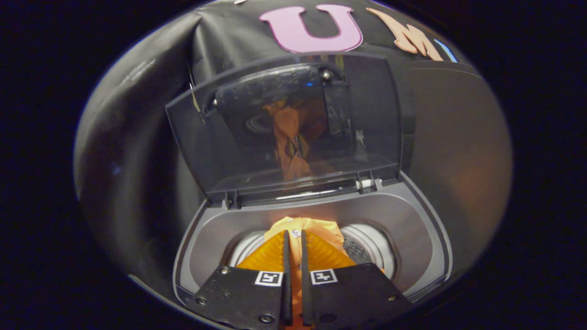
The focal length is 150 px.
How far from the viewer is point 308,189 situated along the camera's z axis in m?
0.230

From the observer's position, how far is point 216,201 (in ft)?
0.846

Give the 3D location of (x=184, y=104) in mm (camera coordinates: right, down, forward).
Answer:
(-173, -116, 158)

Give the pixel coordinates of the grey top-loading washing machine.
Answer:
[413,220]

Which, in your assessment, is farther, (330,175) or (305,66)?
(330,175)

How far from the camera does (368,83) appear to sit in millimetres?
150

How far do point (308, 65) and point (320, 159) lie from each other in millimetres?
147

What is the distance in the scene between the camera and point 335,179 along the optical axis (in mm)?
223

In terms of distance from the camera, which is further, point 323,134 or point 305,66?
point 323,134

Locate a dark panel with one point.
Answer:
[459, 151]

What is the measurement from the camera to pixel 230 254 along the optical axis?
0.691 feet

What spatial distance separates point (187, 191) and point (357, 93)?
0.462 meters

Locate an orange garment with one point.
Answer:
[307, 228]

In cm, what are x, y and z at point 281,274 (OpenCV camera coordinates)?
(-0.9, 6.4, 6.3)

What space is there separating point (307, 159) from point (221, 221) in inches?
7.53

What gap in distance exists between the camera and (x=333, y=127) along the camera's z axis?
184 mm

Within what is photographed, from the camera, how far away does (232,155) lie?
0.683ft

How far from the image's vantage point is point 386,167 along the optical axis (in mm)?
212

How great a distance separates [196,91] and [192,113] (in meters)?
0.039
